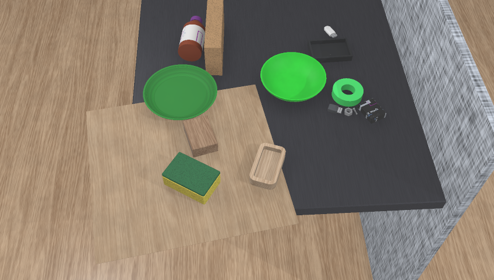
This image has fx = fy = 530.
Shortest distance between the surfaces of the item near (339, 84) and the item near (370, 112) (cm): 1.0 cm
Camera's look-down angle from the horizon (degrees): 53 deg
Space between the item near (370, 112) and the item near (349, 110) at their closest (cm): 1.8 cm
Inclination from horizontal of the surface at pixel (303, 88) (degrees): 0 deg
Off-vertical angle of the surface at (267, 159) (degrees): 90 deg
